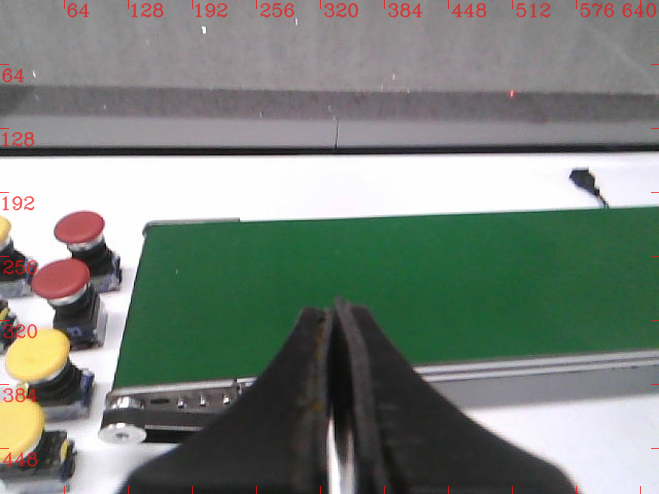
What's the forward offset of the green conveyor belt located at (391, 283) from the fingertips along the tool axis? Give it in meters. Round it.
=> 0.26
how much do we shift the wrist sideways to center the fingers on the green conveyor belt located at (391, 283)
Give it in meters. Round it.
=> right by 0.05
